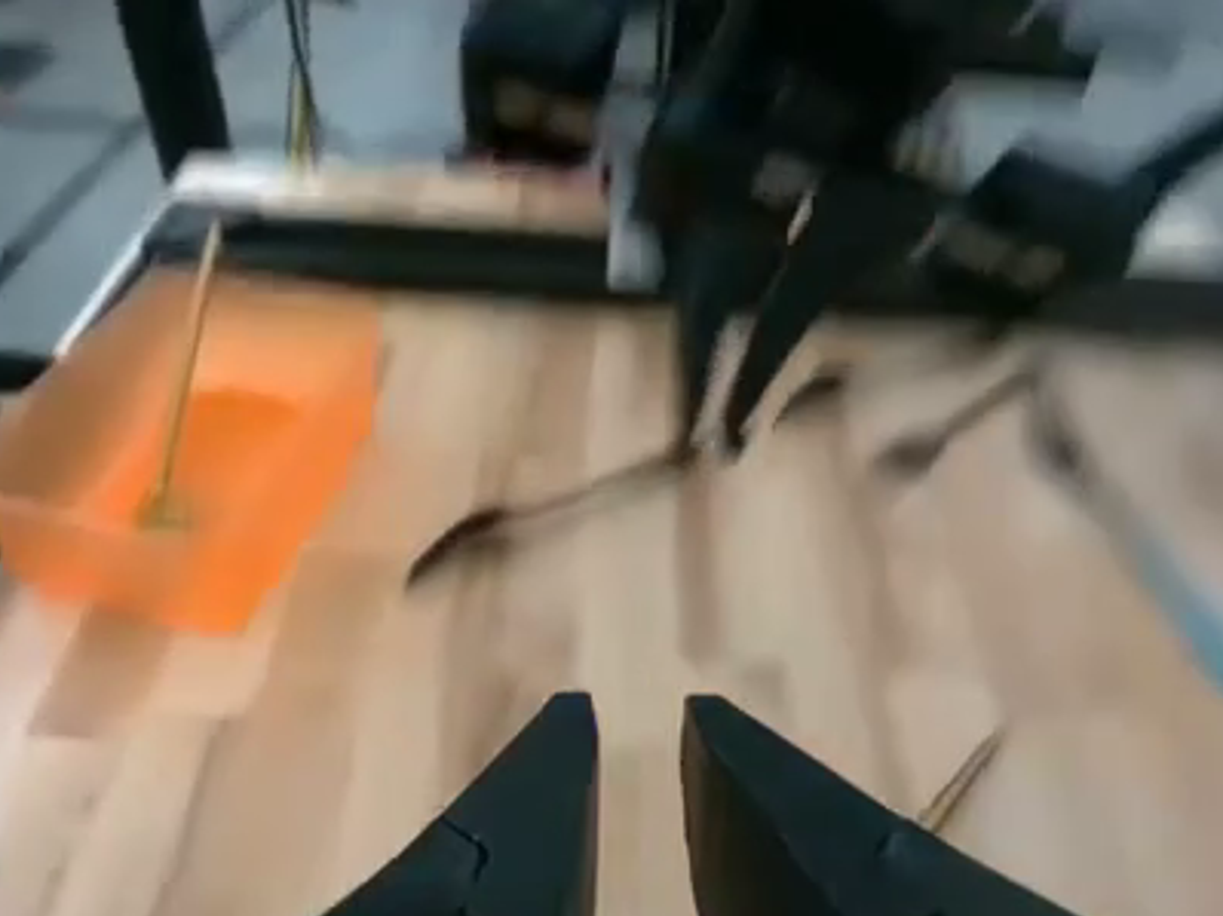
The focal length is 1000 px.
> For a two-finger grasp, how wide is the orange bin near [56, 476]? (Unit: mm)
I'd estimate 149 mm.
